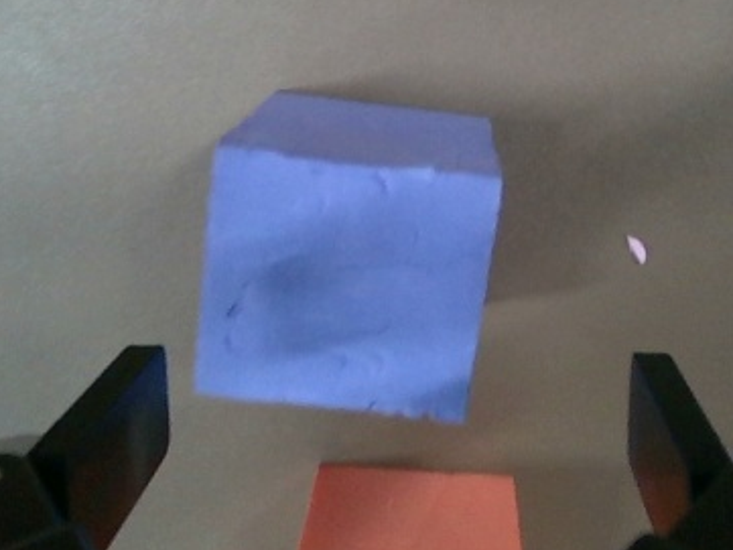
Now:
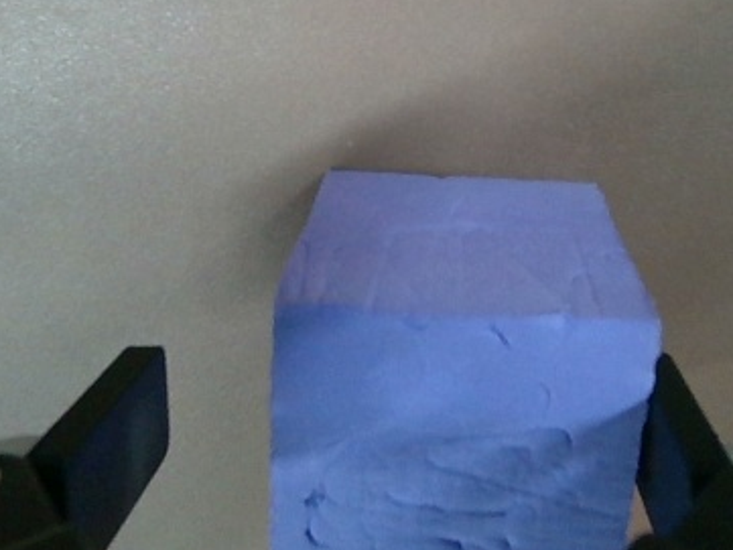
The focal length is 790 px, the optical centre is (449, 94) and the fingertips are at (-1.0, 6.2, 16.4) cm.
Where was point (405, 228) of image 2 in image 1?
[327, 123]
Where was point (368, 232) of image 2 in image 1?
[297, 122]
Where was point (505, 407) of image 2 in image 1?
[384, 242]
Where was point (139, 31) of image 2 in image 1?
out of view
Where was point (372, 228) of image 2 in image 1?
[301, 120]
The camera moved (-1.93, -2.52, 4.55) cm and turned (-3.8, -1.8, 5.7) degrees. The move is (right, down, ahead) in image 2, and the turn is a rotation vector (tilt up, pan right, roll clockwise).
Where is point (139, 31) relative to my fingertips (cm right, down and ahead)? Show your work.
Same point in image 1: out of view, so can't triangulate
Depth by eye ≈ 17.1 cm
Right of the camera = (x − centre x) × depth ÷ focal length = (139 − 449) × 17.1 ÷ 790 = -6.7 cm
Down from the camera = (y − centre y) × depth ÷ focal length = (31 − 94) × 17.1 ÷ 790 = -1.4 cm
From the fingertips = (right, down, depth) − fingertips = (-6.7, -1.4, 17.1) − (-1.0, 6.2, 16.4) = (-5.7, -7.6, 0.7) cm
Between the fingers? no
